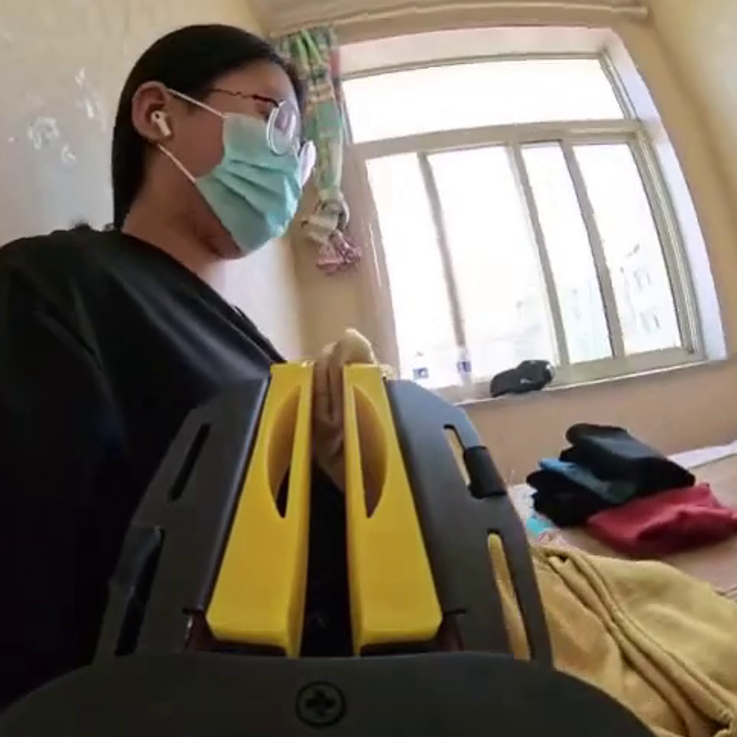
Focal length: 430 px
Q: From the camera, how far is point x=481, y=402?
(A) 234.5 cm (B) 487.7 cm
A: (A)
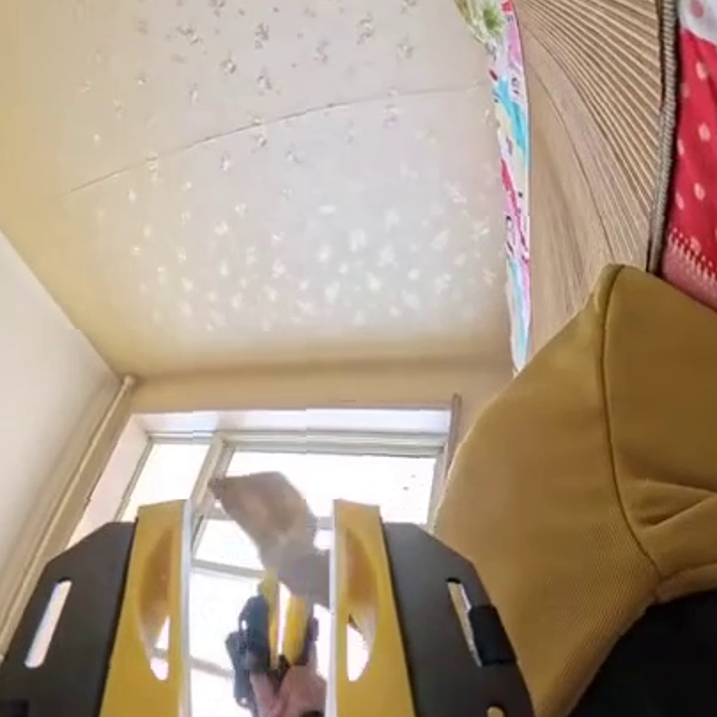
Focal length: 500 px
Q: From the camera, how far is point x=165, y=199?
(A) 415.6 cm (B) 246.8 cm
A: (B)
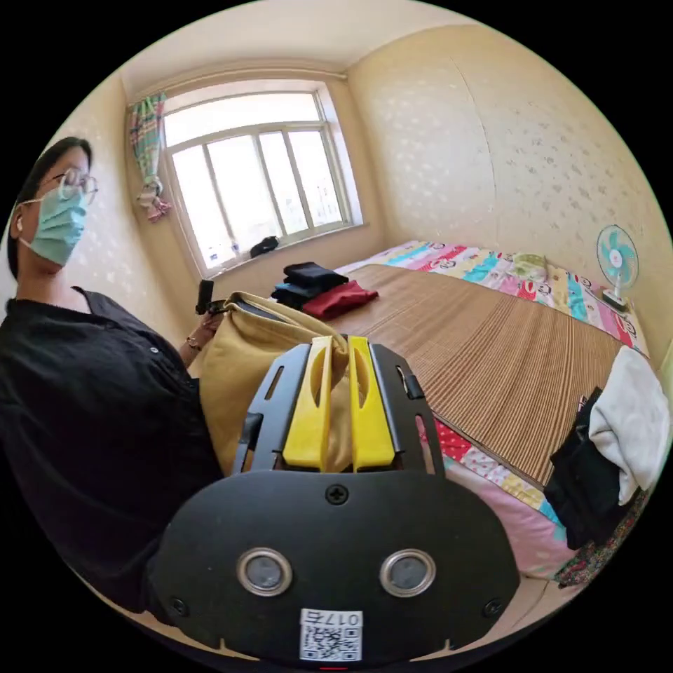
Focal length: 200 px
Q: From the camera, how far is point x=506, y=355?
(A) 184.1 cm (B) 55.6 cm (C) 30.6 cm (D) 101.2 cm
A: (B)
